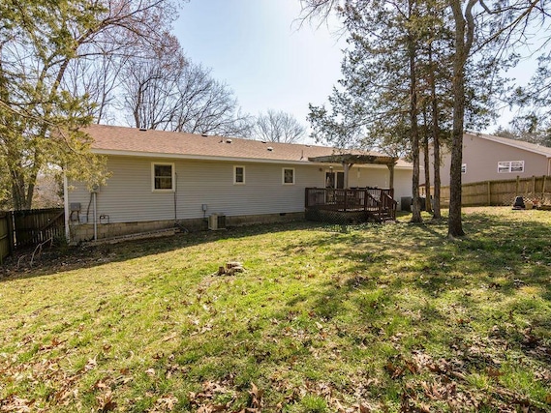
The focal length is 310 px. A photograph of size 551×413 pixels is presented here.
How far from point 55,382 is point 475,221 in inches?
503

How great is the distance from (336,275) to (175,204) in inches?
313

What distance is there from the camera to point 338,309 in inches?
159

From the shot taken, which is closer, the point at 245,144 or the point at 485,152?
the point at 245,144

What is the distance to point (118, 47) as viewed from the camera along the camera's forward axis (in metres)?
14.0

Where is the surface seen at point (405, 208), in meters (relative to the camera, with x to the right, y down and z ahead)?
(7.76, 0.12, 18.63)

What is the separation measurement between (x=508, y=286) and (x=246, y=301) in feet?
12.5

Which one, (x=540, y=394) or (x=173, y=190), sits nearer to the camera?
(x=540, y=394)

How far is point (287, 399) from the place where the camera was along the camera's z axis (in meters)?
2.57

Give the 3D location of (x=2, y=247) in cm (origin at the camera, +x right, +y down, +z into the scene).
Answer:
(-742, 111, 852)

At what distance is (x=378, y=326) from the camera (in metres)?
3.59

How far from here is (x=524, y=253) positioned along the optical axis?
6.31 metres

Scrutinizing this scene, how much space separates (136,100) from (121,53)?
456 inches

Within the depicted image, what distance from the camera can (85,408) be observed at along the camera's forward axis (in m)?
2.66

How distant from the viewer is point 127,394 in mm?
2801

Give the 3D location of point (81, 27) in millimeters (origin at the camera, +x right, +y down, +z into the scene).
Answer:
(-3708, -3431, 5999)

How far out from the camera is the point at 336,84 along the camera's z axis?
12481 millimetres

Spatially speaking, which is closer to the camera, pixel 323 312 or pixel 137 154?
pixel 323 312

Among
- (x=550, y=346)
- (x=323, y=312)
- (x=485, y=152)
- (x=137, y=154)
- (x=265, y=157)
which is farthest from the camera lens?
(x=485, y=152)

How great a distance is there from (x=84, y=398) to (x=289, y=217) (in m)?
12.2

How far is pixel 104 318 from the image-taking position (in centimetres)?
439

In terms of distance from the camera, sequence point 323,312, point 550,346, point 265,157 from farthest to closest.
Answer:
1. point 265,157
2. point 323,312
3. point 550,346

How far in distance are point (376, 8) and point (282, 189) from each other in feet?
25.8
